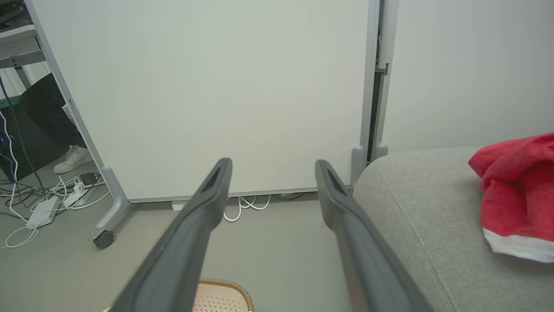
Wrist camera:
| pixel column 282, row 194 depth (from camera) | 914 mm |
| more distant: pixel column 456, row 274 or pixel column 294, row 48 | pixel column 294, row 48 |
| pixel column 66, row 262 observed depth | 719 mm |
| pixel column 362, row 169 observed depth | 778 mm |
